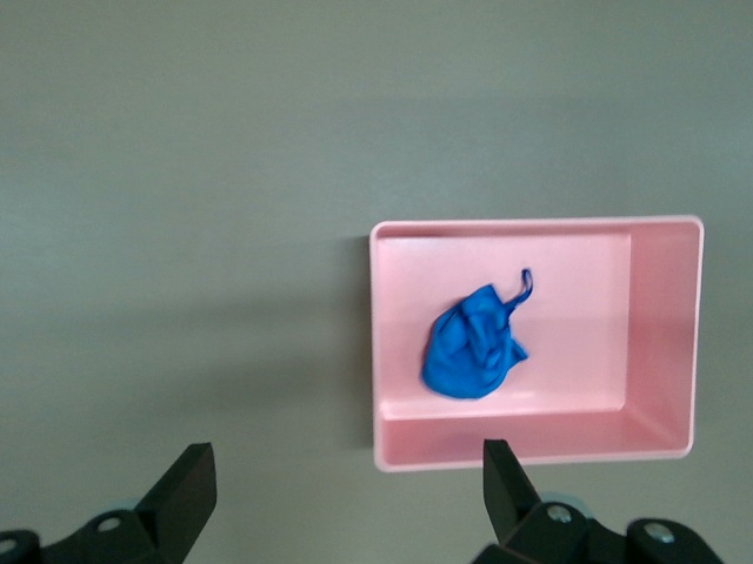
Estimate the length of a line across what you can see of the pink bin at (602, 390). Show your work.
Actual span ≈ 33.3 cm
Edges: (373, 346), (696, 340)
Apparent span = √((696 - 373)² + (346 - 340)²) = 323 px
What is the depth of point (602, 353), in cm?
54.0
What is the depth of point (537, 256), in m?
0.523
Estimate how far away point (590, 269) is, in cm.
52.7
